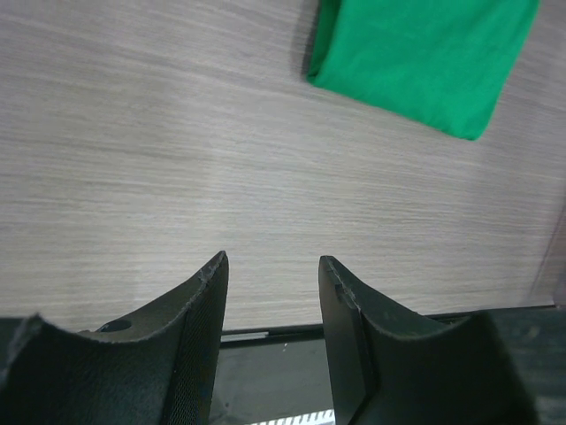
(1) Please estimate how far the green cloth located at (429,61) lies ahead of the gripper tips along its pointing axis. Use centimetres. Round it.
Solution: 22
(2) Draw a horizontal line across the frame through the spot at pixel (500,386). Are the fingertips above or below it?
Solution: above
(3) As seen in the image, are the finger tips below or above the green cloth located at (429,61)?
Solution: below
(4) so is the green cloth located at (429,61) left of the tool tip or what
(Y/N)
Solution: N
